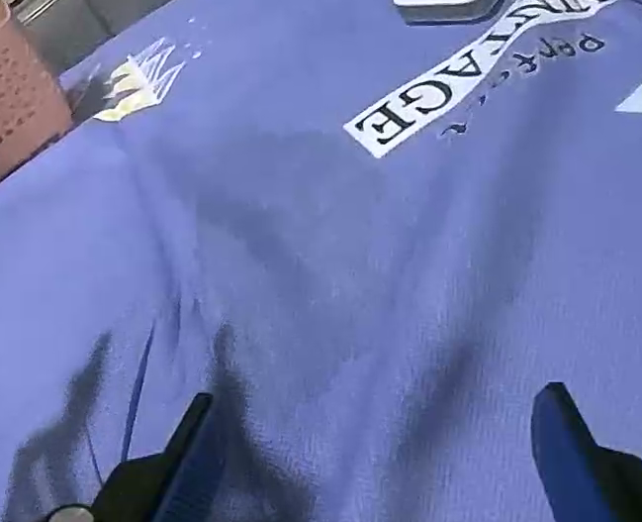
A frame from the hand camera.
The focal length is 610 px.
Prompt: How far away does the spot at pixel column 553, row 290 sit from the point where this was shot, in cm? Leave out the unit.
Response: 18.9

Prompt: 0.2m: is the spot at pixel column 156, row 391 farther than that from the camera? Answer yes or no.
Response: yes

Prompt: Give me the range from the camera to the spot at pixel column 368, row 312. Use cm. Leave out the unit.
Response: 21.6

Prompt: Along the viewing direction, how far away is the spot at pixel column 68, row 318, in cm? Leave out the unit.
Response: 29.0

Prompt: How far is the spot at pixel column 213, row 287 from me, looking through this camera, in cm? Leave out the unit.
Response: 25.7

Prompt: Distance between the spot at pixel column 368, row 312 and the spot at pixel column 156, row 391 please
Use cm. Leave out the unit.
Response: 9.3

